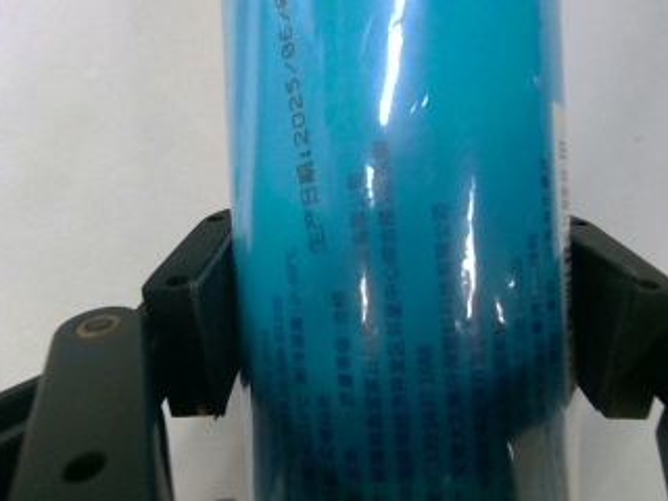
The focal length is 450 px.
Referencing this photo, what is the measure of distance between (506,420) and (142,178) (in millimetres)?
104

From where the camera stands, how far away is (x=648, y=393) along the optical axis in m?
0.072

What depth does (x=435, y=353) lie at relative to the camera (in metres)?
0.058

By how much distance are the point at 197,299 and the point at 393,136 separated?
39mm

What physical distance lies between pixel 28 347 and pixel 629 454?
0.166m

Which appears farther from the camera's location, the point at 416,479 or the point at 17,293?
the point at 17,293

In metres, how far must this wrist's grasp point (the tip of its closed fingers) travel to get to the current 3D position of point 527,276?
0.051

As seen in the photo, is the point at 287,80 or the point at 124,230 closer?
the point at 287,80

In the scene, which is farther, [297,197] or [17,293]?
[17,293]

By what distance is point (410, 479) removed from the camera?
0.059 meters

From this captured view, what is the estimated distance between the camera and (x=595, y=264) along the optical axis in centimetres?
7.7

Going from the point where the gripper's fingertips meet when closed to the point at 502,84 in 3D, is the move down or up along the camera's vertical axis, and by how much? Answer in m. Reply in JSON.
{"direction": "up", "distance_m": 0.023}

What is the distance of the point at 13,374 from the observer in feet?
0.417

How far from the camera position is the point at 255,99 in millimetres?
64

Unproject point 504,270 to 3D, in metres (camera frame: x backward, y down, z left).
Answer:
(-0.059, 0.003, -0.023)

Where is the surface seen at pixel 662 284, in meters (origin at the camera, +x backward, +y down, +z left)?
(-0.067, 0.005, -0.051)

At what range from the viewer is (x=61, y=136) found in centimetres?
12.1

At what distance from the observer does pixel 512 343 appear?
2.35 inches

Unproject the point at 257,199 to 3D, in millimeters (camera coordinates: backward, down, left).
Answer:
(-66, -7, 11)

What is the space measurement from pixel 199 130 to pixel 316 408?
0.276 ft

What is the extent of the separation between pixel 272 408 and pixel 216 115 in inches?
3.17

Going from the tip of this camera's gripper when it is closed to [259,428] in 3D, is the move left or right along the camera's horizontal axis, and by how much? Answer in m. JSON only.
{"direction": "left", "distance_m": 0.029}

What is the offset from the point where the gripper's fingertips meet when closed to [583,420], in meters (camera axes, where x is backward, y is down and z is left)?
(-0.007, 0.044, -0.050)

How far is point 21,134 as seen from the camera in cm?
12.2

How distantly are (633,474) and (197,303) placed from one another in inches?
4.93
